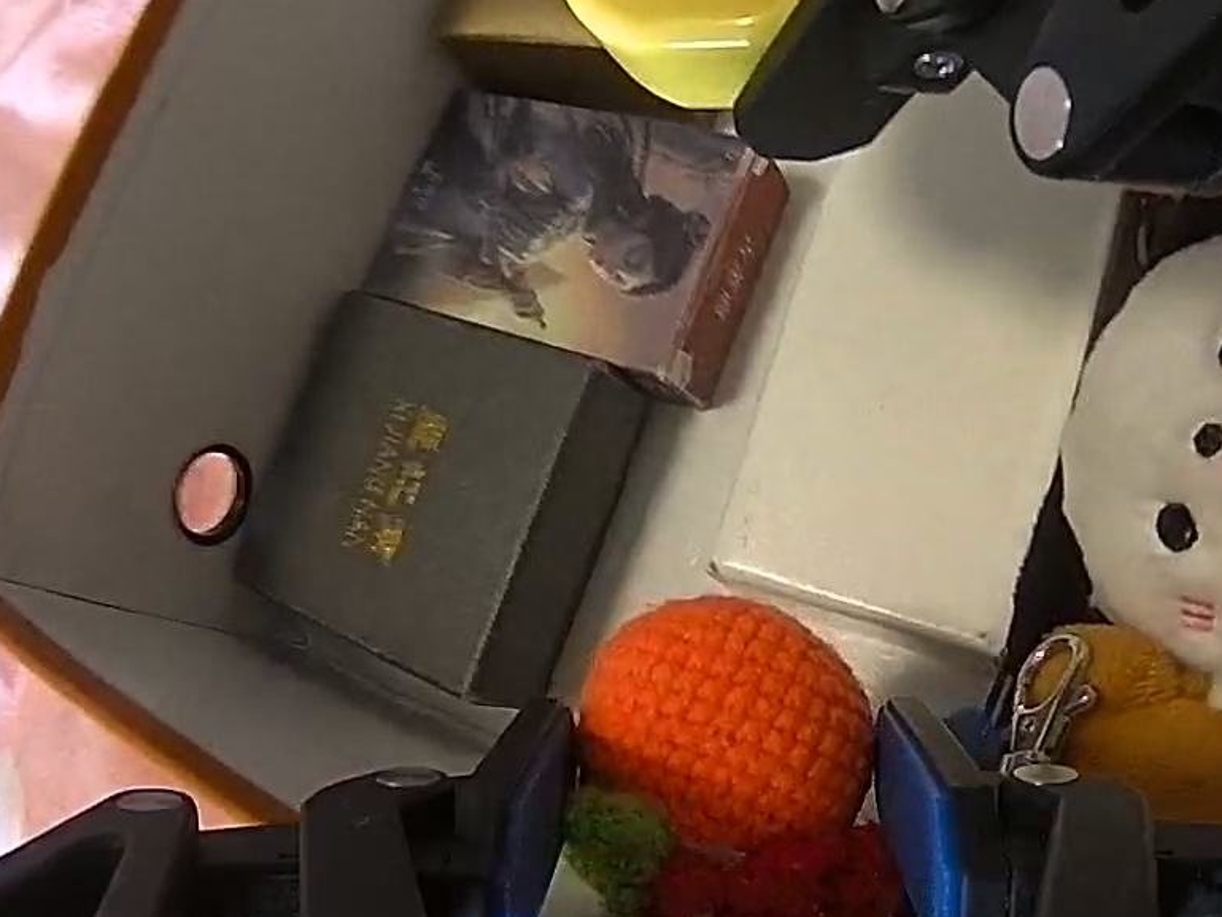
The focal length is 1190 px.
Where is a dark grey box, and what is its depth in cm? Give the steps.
Position in the image: (431, 514)
Edge pixels: (375, 673), (497, 329)
Span in pixels = √((497 - 375)² + (673 - 329)²) = 365 px
Actual span ≈ 7.9 cm
Depth = focal length × actual span / span in pixels = 1190 × 7.9 / 365 = 25.8 cm
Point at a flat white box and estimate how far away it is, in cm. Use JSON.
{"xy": [892, 402], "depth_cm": 22.4}
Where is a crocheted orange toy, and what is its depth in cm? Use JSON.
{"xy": [723, 730], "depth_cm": 14.3}
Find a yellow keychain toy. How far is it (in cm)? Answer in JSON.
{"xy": [1144, 712], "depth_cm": 16.6}
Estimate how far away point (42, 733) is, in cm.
27.1
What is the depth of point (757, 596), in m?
0.230
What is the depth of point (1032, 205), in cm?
22.3
